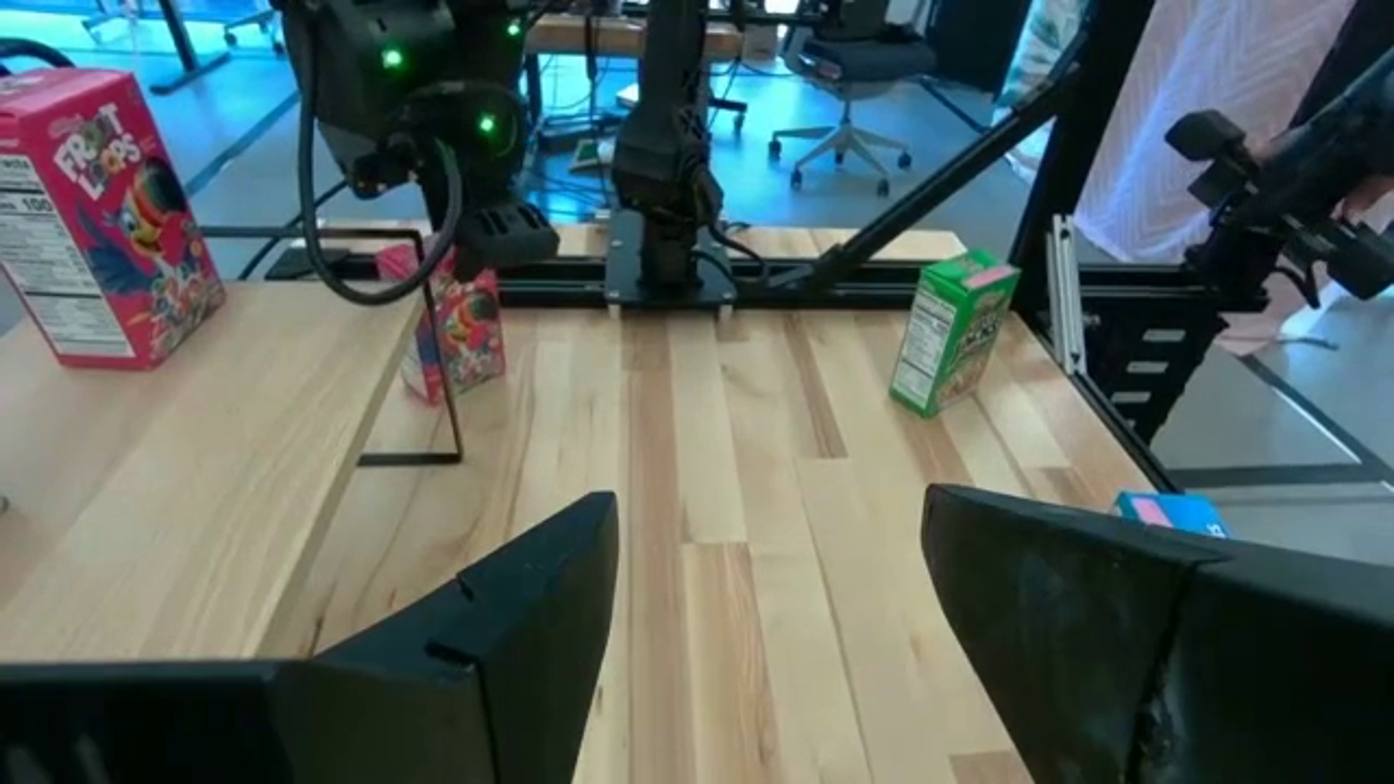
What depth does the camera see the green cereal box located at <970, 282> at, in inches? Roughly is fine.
Maybe 21 inches.

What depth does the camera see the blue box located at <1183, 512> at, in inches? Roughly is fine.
Maybe 14 inches.

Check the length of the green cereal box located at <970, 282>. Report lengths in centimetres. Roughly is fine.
Looks like 14 centimetres.

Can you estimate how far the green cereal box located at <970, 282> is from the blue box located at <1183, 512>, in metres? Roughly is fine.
My estimate is 0.24 metres.

